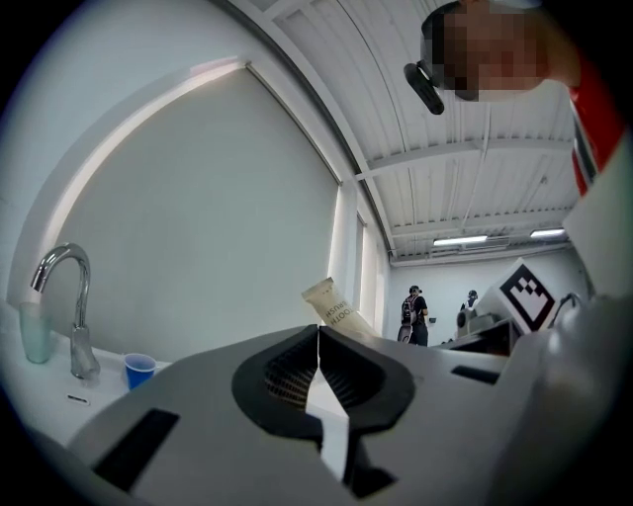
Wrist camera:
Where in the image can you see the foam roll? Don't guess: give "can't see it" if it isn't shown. can't see it
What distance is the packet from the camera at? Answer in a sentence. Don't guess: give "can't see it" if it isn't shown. It's roughly 15.8 centimetres from the lens.
